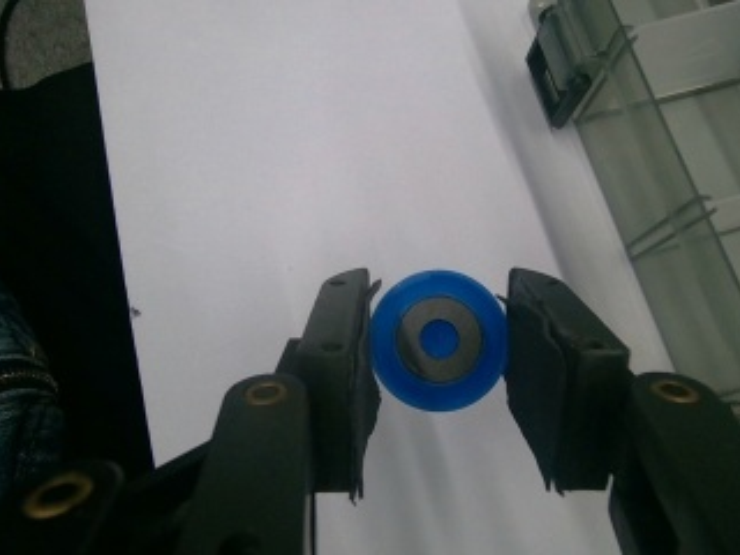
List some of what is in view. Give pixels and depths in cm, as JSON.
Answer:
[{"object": "small blue disc", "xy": [415, 387], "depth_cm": 8.6}]

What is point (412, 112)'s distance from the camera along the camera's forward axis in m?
0.16

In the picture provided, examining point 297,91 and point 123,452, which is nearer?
point 297,91

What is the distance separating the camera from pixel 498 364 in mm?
87

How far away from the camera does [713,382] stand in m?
0.12

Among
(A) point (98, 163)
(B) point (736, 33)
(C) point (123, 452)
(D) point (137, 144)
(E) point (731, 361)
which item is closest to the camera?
(E) point (731, 361)

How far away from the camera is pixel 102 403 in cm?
22.2

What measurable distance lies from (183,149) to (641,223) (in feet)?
0.46

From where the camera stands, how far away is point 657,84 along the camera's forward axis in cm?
15.0

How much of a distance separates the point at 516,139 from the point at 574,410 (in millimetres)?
114

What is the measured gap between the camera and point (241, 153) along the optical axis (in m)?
0.16

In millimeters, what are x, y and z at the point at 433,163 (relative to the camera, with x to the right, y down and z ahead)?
(20, -37, 159)

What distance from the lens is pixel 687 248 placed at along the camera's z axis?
0.12m

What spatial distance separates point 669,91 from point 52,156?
287mm

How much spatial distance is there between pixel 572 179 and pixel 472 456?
0.09 m

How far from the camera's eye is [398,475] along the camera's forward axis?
137 millimetres

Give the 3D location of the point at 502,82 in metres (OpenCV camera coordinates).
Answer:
(0.045, -0.066, 0.166)

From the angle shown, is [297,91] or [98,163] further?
[98,163]
